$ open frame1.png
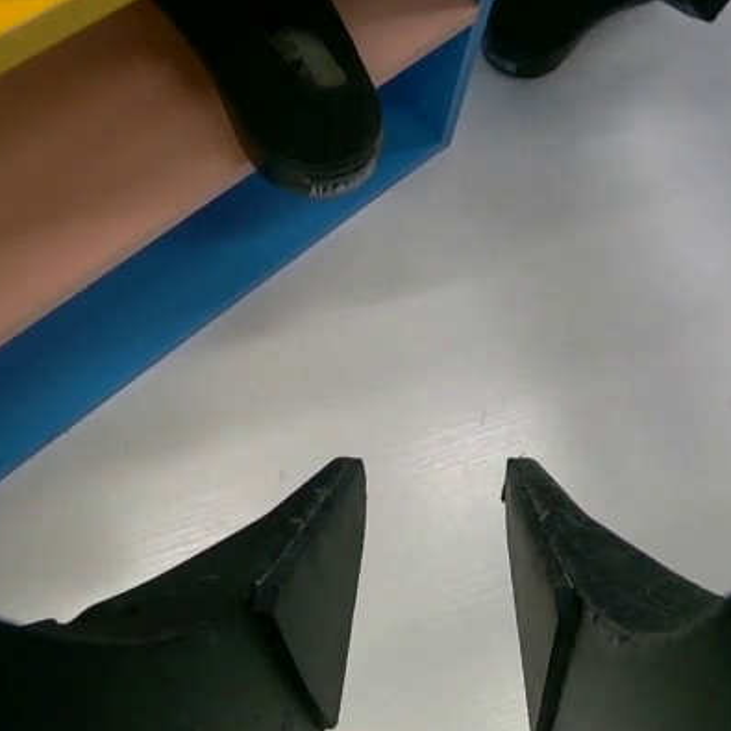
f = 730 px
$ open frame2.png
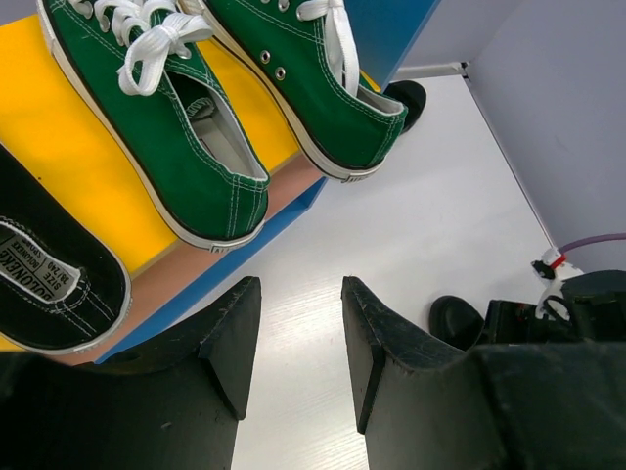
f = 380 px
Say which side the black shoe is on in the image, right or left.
left
